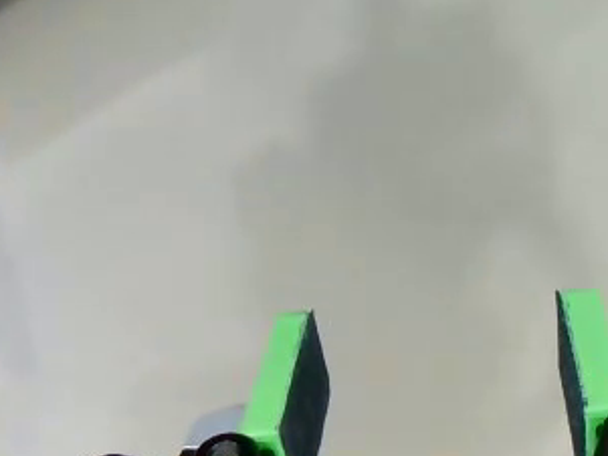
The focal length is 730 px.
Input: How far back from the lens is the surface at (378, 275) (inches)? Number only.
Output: 14.1
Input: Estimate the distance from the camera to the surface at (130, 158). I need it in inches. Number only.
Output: 14.0
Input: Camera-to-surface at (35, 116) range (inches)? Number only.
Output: 14.0
